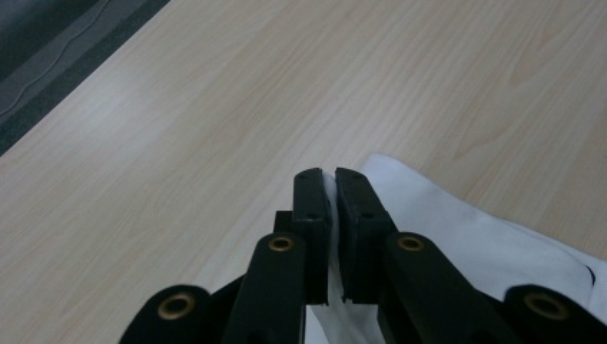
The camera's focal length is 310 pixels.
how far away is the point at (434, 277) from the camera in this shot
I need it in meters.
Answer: 0.060 m
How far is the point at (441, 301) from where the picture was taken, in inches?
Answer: 2.1 in
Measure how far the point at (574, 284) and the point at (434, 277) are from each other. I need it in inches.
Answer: 8.3 in
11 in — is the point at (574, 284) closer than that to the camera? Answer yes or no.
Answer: Yes
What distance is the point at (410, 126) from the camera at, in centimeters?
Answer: 25.4 cm
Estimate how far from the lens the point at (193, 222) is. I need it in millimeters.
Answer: 247 mm
